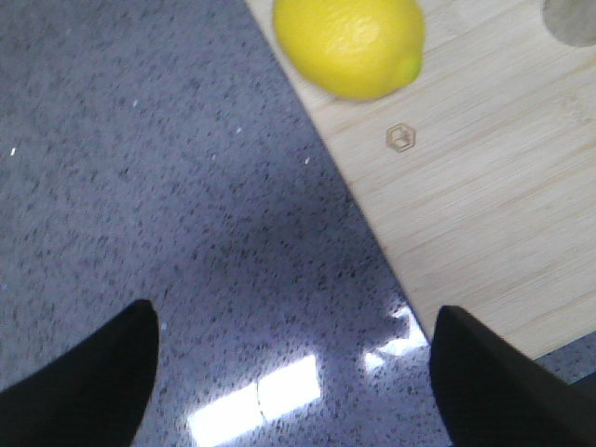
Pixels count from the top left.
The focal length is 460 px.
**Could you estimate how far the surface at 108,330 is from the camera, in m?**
~0.094m

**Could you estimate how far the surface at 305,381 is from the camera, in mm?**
~270mm

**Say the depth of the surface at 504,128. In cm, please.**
~26.5cm

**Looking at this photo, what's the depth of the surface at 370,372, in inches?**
~10.5in

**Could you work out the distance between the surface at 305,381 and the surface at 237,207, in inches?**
~4.4in

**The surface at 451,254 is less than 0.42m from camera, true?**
yes

